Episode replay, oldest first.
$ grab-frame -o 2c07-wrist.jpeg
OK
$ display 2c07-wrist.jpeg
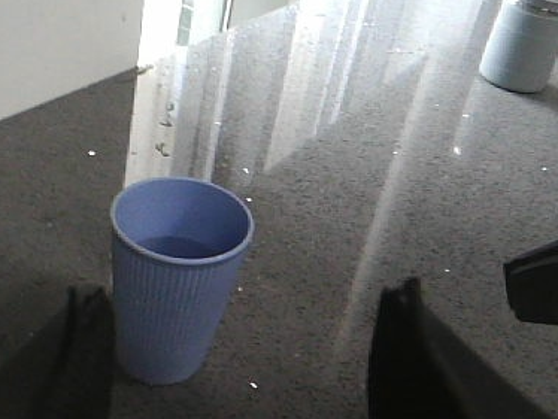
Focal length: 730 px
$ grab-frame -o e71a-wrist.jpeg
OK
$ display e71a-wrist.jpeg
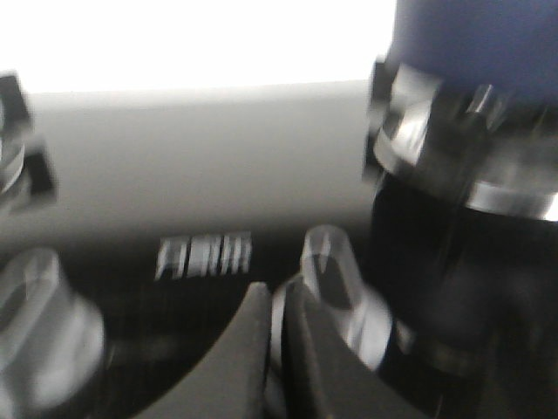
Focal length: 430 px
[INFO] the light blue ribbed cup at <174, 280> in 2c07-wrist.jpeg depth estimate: 15.6 in
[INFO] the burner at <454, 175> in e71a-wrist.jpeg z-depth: 9.7 in
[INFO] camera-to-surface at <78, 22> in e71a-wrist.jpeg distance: 19.7 in
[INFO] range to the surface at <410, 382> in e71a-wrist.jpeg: 6.0 in
